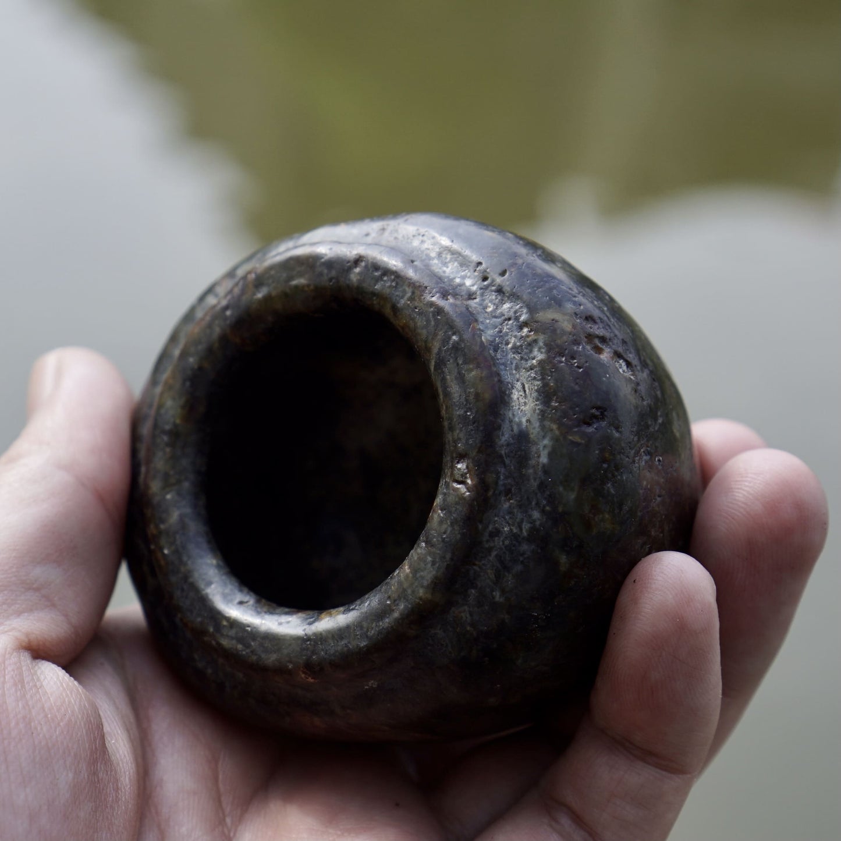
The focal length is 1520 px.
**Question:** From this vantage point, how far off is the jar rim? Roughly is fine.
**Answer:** The camera is 21 centimeters from the jar rim.

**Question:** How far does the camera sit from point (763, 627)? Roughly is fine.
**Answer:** About 21 centimeters from the camera.

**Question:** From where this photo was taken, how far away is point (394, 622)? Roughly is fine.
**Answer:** The camera is 18 centimeters from point (394, 622).

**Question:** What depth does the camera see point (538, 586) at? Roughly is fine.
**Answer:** It's about 18 centimeters away.

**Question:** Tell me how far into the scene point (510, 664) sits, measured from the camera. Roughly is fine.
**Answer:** The camera is 18 centimeters from point (510, 664).

